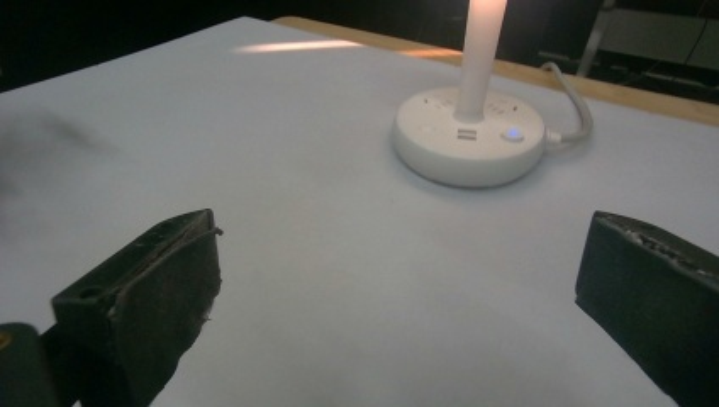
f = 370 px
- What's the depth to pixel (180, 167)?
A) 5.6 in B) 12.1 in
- B
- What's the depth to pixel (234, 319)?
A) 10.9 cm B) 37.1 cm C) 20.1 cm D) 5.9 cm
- C
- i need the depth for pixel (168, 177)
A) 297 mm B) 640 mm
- A
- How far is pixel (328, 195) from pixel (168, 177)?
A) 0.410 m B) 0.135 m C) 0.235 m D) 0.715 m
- B
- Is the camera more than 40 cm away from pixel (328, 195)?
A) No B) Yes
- A
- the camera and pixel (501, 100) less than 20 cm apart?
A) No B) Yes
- A
